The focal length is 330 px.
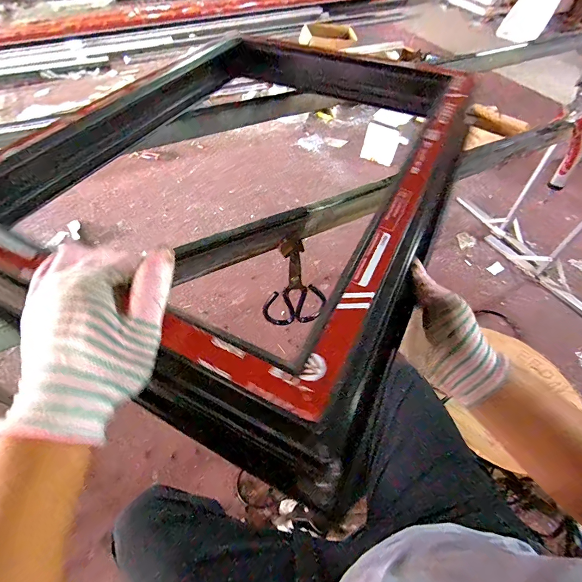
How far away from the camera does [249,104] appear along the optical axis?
2.523 ft

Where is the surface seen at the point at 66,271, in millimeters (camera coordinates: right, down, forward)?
(-170, -15, 251)

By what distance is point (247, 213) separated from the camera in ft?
6.137

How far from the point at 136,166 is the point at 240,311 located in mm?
1317

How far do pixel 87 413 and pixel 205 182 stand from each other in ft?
6.897

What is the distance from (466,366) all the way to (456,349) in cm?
2.0

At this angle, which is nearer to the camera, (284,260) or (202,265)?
(202,265)

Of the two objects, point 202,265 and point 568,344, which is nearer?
point 202,265

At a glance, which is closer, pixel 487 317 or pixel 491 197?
pixel 487 317

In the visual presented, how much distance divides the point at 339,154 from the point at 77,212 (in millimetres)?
1667

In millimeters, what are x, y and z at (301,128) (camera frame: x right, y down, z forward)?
(76, -1233, 2520)

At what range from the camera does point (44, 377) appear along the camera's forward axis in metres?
0.215

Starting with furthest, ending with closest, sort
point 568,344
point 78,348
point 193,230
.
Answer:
point 193,230 > point 568,344 > point 78,348

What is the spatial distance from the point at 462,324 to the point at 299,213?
9.90 inches

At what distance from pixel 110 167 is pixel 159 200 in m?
0.358

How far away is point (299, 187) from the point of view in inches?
85.95

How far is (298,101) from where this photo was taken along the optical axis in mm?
739

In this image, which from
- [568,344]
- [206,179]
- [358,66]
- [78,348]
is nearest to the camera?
[78,348]

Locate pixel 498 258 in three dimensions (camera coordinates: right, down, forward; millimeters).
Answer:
(1042, -165, 1666)

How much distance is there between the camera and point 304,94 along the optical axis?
28.56 inches

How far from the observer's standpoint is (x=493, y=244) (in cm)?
171.3

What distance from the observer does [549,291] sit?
151.6 cm

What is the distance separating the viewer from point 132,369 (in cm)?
22.9
